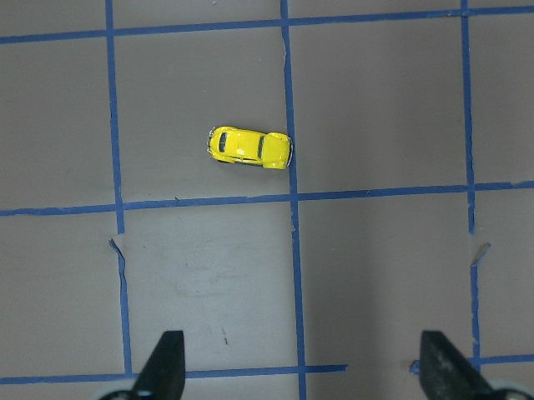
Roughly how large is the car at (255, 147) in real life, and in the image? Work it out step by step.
Physical span ≈ 11.1 cm
Edges: (208, 142), (291, 152)
Apparent span = √((291 - 208)² + (152 - 142)²) = 84 px
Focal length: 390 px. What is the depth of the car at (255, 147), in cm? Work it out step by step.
Distance = focal length · physical span / apparent span = 390 · 11.1 / 84 = 51.5 cm
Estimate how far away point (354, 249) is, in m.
0.530
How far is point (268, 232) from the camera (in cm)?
53.1
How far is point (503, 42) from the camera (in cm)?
52.0
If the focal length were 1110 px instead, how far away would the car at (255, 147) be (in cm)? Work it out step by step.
Distance = focal length · physical span / apparent span = 1110 · 11.1 / 84 = 146.7 cm
